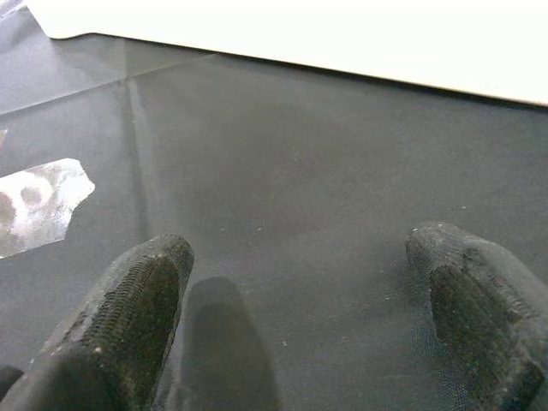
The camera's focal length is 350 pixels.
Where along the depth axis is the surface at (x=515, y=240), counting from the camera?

Depth: 11.6 centimeters.

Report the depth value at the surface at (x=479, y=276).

7.0 centimeters or so.

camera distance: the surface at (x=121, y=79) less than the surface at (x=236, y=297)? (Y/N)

N.

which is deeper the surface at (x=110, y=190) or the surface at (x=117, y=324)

That's the surface at (x=110, y=190).

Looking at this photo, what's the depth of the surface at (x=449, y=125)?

Maybe 15.5 centimeters.

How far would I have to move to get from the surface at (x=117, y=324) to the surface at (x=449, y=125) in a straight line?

Just about 15.1 centimeters.

